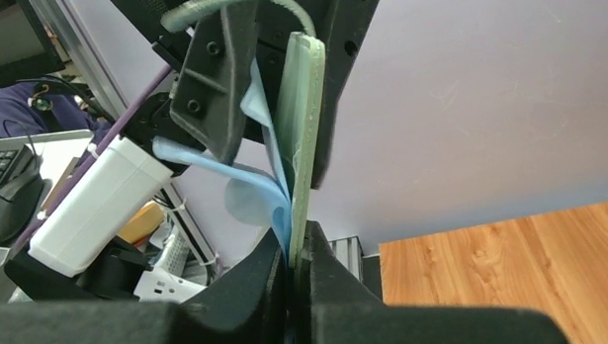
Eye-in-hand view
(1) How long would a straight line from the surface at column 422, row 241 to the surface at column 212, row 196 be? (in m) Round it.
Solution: Around 0.39 m, point to point.
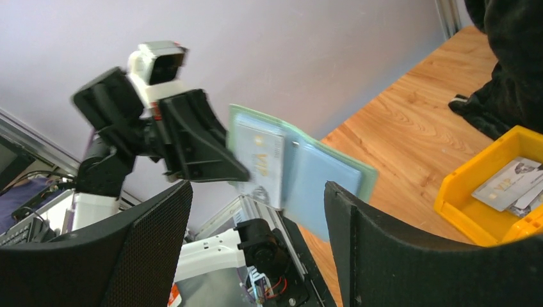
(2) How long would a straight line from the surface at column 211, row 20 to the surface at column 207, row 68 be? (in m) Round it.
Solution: Around 0.11 m, point to point.
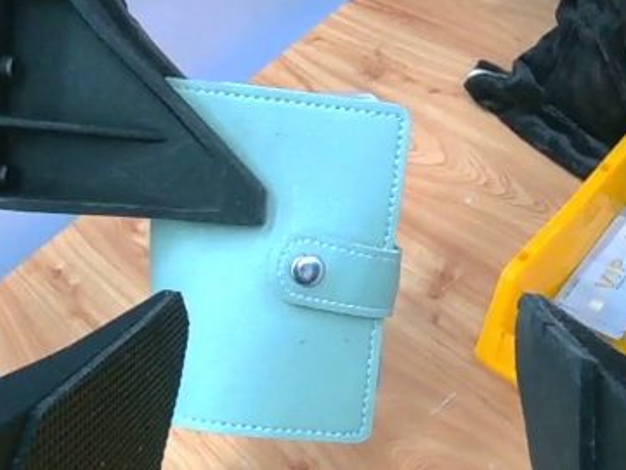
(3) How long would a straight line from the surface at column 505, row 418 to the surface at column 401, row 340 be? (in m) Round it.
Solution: Around 0.09 m, point to point.
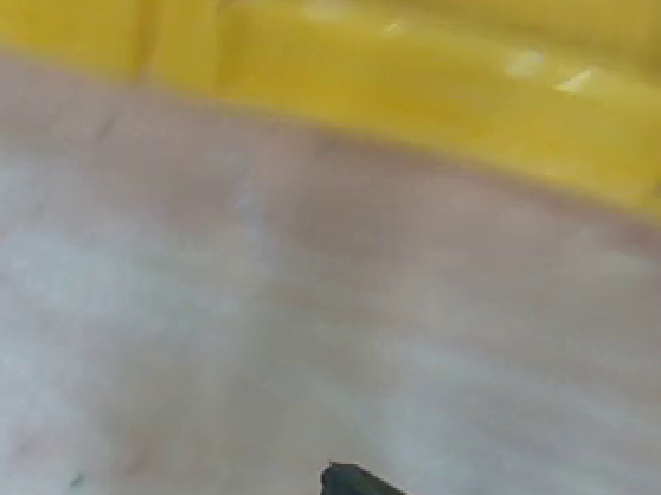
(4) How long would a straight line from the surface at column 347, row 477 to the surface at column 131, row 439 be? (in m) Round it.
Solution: Around 0.11 m, point to point.
